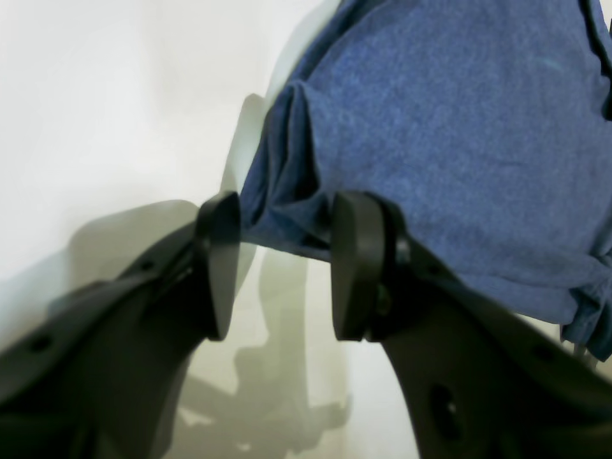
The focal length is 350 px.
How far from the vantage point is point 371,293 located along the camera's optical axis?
86 millimetres

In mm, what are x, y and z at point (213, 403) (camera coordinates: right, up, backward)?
(-38, -71, -139)

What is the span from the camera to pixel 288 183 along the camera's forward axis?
0.134 metres

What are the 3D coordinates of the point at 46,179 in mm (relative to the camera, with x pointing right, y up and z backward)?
(-75, 15, -98)

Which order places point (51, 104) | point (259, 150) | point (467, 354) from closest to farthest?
point (467, 354) → point (51, 104) → point (259, 150)

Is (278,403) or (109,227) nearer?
(109,227)

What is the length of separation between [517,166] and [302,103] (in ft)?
0.663

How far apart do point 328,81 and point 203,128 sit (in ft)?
0.192

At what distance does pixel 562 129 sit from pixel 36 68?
0.355m

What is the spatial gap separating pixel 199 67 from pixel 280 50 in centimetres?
3.5

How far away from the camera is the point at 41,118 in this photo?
0.096 metres

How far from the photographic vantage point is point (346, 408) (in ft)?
0.606

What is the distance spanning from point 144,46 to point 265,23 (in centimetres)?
4.8

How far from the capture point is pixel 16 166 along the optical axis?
0.309 feet

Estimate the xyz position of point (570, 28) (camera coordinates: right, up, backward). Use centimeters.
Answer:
(21.7, 16.6, -28.7)

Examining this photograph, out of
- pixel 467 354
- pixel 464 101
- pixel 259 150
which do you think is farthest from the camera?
pixel 464 101

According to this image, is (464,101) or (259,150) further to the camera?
(464,101)

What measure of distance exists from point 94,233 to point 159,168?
0.095 ft

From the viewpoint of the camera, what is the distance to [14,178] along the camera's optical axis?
9.4 centimetres

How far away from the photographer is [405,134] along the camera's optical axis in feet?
0.602

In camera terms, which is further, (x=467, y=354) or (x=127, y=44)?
(x=127, y=44)

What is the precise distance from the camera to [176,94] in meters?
0.117

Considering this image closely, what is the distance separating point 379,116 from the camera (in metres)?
0.174
